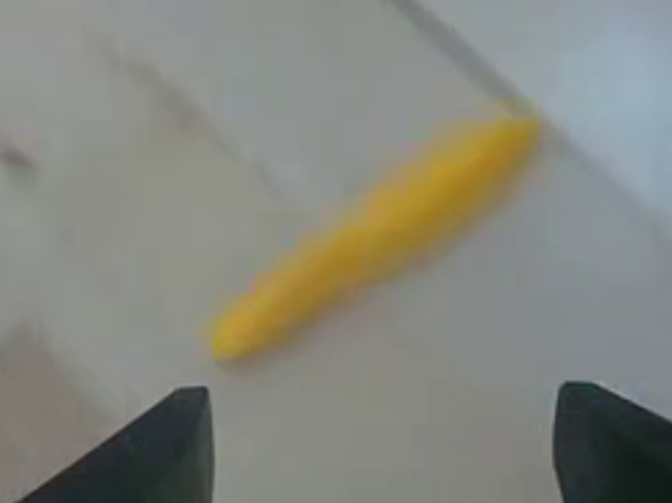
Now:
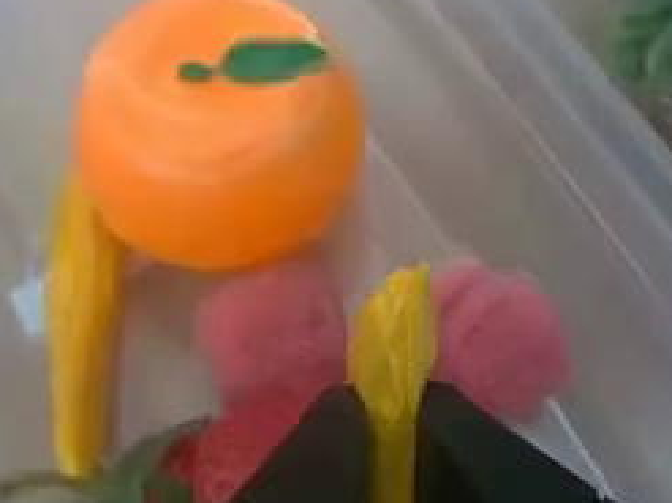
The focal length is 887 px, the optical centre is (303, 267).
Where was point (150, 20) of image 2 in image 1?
out of view
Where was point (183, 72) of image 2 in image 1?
out of view
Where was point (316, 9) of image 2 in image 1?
out of view
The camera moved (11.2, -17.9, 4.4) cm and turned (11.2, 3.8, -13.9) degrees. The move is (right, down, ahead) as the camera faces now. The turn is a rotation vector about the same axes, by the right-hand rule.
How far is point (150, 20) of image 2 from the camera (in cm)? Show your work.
Same point in image 1: out of view, so can't triangulate
Estimated depth ≈ 15.2 cm
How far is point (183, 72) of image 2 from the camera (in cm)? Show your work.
Same point in image 1: out of view, so can't triangulate
Estimated depth ≈ 14.6 cm
